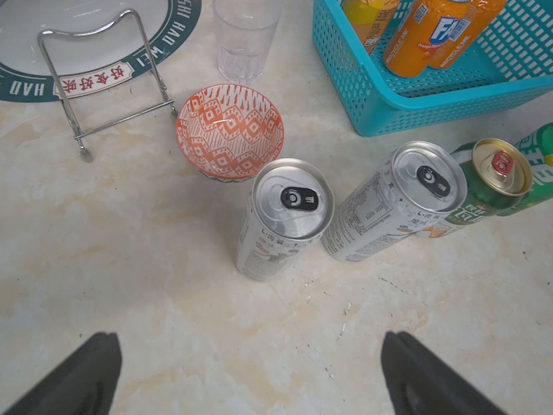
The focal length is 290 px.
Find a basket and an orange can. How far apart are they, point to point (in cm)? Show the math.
Basket: at (540, 48), depth ≈ 40.7 cm
Orange can: at (438, 9), depth ≈ 34.7 cm
Gap in the image plane ≈ 18.8 cm
Depth gap = 40.7 - 34.7 = 6.0 cm
Total distance = sqrt(gap in the image plane^2 + depth gap^2) = sqrt(18.8^2 + 6.0^2) = 19.7 cm
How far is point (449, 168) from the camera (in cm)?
20.5
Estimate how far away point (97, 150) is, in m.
0.33
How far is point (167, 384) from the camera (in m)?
0.25
